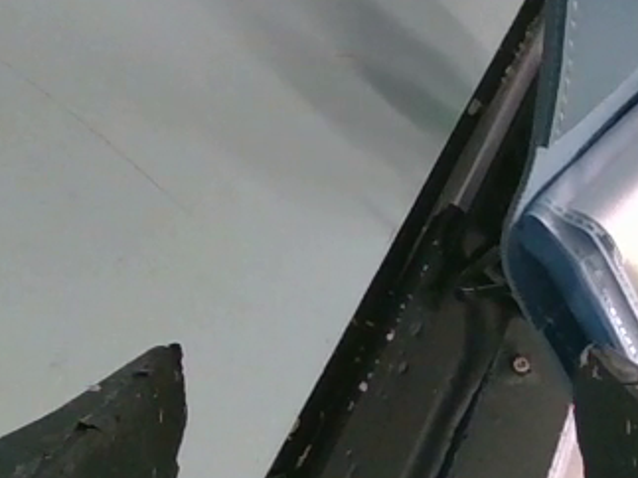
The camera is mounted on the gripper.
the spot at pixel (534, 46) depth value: 58 centimeters
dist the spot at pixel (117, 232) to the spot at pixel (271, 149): 10 centimeters
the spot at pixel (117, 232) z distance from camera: 38 centimeters
